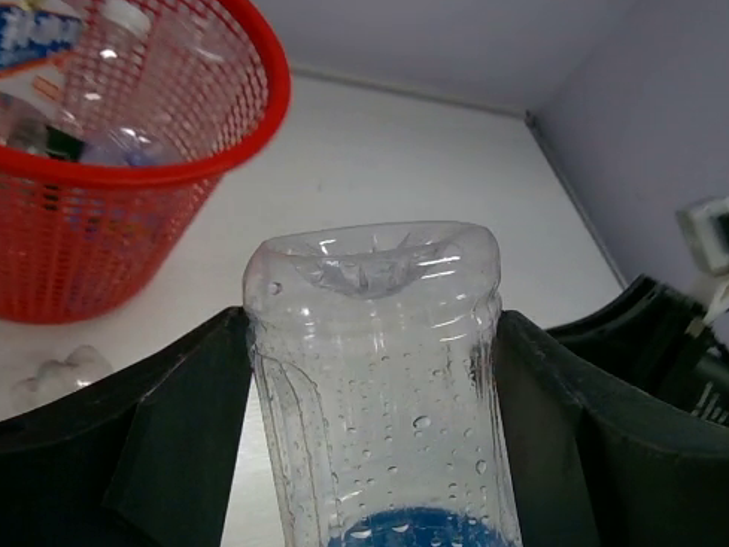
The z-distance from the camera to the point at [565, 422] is 3.4 in.
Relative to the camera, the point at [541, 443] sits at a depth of 4.0 in.
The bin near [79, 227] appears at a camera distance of 13.4 in.
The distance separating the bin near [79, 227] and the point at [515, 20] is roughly 28.7 in.
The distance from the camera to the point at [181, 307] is 20.0 in.
